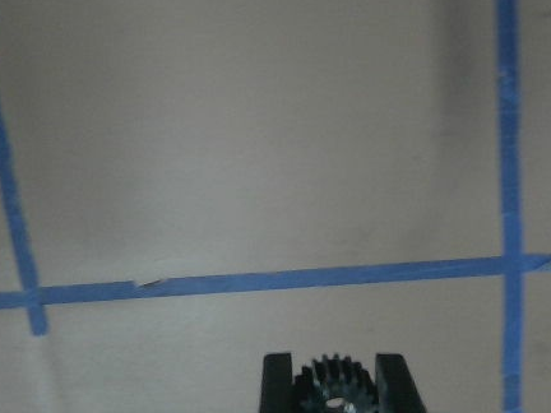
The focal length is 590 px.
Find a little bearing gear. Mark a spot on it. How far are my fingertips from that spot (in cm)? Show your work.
Where the fingertips would meet: pixel (333, 391), depth: about 16.0 cm
Little bearing gear: pixel (336, 394), depth: about 13.7 cm
Ahead = object depth - fingertip depth = 13.7 - 16.0 = -2.3 cm
Right of the fingertips: about -0.1 cm
Down from the fingertips: about -0.8 cm
Total distance = sqrt(ahead^2 + right^2 + down^2) = sqrt((-2.3)^2 + (-0.1)^2 + (-0.8)^2) = 2.4 cm
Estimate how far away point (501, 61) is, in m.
0.267
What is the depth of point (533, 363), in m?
0.305
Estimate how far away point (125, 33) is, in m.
0.270
